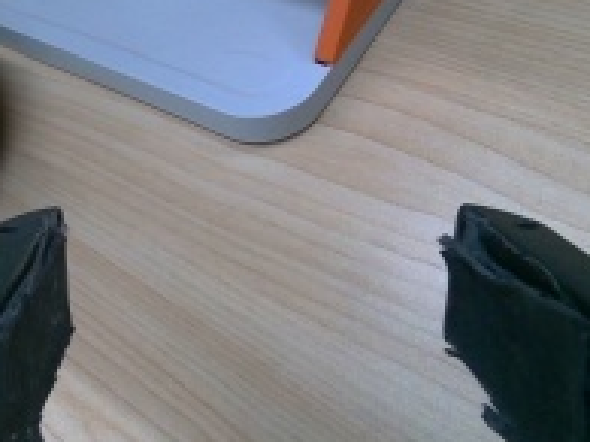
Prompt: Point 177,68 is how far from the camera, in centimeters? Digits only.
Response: 22.0

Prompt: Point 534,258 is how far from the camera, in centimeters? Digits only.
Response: 8.8

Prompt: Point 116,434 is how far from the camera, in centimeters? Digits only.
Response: 17.0

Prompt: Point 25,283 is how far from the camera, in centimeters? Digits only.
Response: 7.8

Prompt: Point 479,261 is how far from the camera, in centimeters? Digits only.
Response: 9.8

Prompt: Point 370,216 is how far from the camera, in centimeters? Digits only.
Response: 19.8

